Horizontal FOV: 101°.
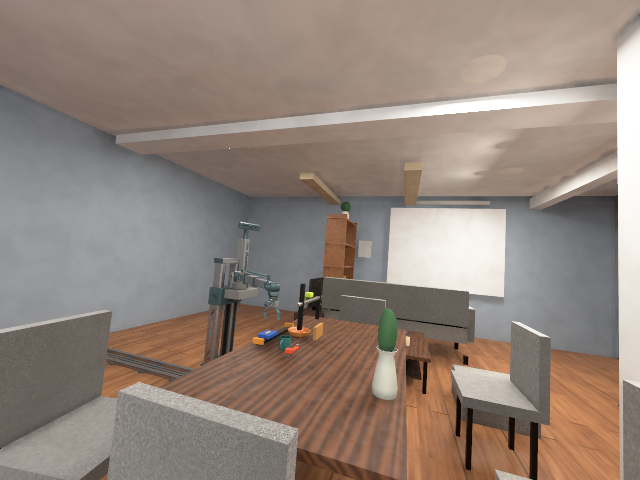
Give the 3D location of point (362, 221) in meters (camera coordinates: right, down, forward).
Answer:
(1.038, -0.452, 6.469)

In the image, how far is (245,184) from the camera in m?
6.251

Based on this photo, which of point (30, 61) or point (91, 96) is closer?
point (30, 61)

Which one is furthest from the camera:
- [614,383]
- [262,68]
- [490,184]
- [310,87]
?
[490,184]

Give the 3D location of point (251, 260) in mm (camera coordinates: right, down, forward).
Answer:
(-1892, 566, 7312)

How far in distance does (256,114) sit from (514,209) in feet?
17.834

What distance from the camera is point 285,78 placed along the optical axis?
7.972 feet

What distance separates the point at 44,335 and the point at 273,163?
12.899 feet

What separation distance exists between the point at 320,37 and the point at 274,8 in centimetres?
36.7

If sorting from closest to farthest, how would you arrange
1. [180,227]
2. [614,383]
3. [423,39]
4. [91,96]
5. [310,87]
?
[423,39] < [310,87] < [91,96] < [614,383] < [180,227]

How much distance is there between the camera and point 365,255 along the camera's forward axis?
6280mm

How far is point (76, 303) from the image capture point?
11.998ft

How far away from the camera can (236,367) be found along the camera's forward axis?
1.425 meters

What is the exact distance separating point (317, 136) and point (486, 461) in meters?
3.329

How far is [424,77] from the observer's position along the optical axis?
228.1 cm

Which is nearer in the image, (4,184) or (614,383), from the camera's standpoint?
(4,184)

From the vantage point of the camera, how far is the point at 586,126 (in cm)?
282.5

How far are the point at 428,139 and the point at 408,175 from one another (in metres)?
0.800

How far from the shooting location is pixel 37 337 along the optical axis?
1189mm

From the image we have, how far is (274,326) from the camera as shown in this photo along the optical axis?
5.186 m

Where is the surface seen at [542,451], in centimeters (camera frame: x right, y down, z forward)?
(175.5, 166.8, 208.8)

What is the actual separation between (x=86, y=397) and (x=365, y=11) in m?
2.825

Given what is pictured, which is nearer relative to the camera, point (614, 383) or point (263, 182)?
point (614, 383)
